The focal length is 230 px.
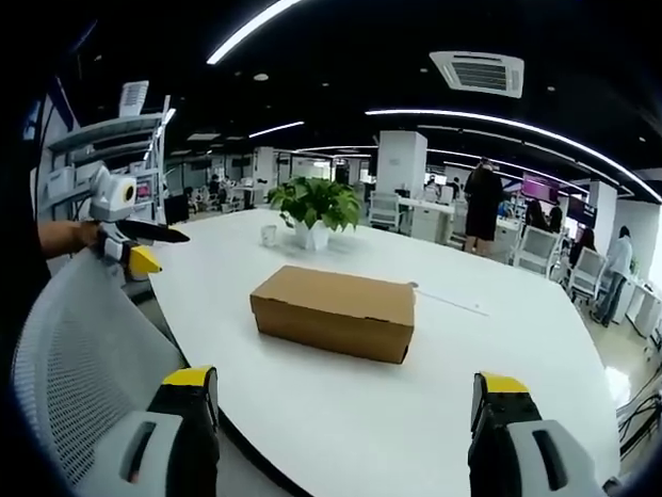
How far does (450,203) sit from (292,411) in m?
5.75

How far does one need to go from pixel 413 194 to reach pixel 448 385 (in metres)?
5.62

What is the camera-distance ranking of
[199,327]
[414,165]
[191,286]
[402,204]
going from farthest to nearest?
[414,165]
[402,204]
[191,286]
[199,327]

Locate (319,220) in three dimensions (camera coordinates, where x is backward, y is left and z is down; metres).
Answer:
(-0.907, 0.048, -0.114)

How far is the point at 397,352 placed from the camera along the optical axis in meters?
0.35

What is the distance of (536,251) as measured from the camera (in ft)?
5.68

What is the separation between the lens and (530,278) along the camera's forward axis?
0.74 metres

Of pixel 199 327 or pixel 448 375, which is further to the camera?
pixel 199 327

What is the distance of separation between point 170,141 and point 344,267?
6.64 metres

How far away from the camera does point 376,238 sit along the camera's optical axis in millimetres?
1186

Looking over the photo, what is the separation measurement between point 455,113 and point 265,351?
4.47 meters

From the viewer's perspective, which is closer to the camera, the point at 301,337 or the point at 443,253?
the point at 301,337

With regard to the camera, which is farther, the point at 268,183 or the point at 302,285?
the point at 268,183

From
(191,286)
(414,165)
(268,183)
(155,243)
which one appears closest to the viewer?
(191,286)

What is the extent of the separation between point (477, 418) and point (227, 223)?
5.265 ft

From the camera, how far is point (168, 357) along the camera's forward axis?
0.31 metres

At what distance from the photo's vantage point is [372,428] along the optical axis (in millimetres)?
231

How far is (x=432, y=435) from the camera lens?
0.21 m

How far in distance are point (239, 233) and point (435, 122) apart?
522.4cm

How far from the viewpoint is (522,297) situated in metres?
0.58

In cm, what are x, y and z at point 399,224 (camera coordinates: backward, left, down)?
(-354.7, -110.4, -40.1)

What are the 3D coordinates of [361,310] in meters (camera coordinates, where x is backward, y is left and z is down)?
(-0.363, -0.051, 0.104)

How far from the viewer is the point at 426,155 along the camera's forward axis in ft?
18.44
